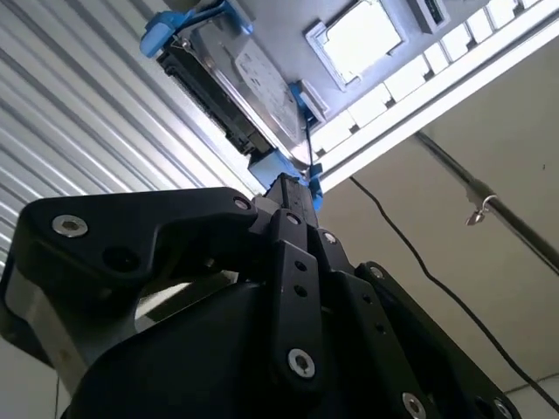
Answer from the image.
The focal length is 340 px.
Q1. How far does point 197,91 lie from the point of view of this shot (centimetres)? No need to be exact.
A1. About 16 centimeters.

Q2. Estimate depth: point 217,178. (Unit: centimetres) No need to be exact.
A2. 36 centimeters or so.

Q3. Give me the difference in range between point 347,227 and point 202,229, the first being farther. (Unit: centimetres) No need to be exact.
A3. It's 128 centimeters deeper.

